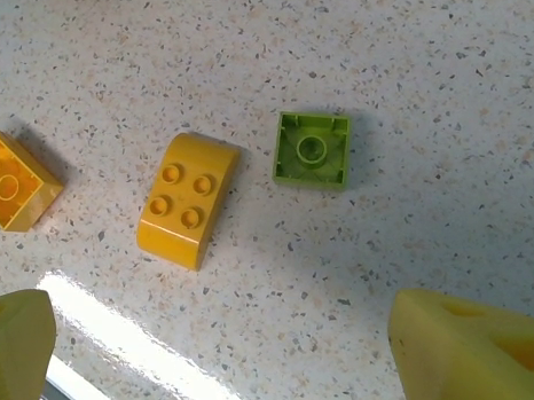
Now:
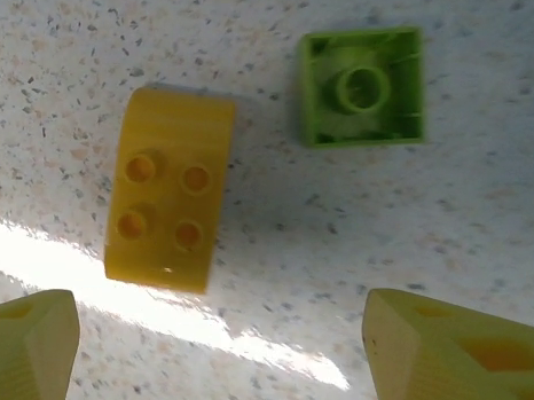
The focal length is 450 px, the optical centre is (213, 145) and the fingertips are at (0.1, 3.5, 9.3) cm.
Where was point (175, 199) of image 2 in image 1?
[186, 196]
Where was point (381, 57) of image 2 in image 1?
[328, 133]
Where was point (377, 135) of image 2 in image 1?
[317, 179]
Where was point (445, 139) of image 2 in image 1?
[377, 199]
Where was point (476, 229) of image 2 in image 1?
[393, 268]
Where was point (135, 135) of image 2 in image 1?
[172, 156]
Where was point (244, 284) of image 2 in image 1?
[224, 273]
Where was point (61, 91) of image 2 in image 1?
[139, 128]
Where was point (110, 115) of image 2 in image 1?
[164, 147]
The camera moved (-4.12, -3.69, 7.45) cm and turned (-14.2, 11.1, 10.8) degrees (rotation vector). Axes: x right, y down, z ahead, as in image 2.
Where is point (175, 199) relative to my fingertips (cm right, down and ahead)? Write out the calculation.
Same point in image 1: (186, 196)
Lens distortion: small
Without the rotation = (186, 196) rotated by (14.2, -11.1, -10.8) degrees = (96, 97)
Parallax in y = 97 − 199 = -102 px
Pixels from centre = 97 − 145 = -48 px
Depth = (focal length × move down − pixels from centre × move ahead) ÷ parallax = (450 × (-3.69) − (-48) × 7.45) ÷ (-102) = (-1660.5 − (-357.6)) ÷ (-102) = -1302.9 ÷ (-102) = 12.8 cm
Right of the camera = (x − centre x) × depth ÷ focal length = (175 − 213) × 12.8 ÷ 450 = -1.1 cm
Down from the camera = (y − centre y) × depth ÷ focal length = (199 − 145) × 12.8 ÷ 450 = 1.5 cm
From the fingertips = (right, down, depth) − fingertips = (-1.1, 1.5, 12.8) − (0.1, 3.5, 9.3) = (-1.2, -2.0, 3.5) cm
Between the fingers? no
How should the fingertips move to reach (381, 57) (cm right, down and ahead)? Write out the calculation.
Same point in image 1: (328, 133)
Lens distortion: small
Without the rotation = (328, 133) rotated by (14.2, -11.1, -10.8) degrees = (226, 7)
Parallax in x = 226 − 381 = -155 px
Pixels from centre = 226 − 213 = 13 px
Depth = (focal length × move right − pixels from centre × move ahead) ÷ parallax = (450 × (-4.12) − 13 × 7.45) ÷ (-155) = (-1854 − 96.85) ÷ (-155) = -1950.85 ÷ (-155) = 12.6 cm
Right of the camera = (x − centre x) × depth ÷ focal length = (381 − 213) × 12.6 ÷ 450 = 4.7 cm
Down from the camera = (y − centre y) × depth ÷ focal length = (57 − 145) × 12.6 ÷ 450 = -2.5 cm
From the fingertips = (right, down, depth) − fingertips = (4.7, -2.5, 12.6) − (0.1, 3.5, 9.3) = (4.6, -6.0, 3.3) cm
Between the fingers? no
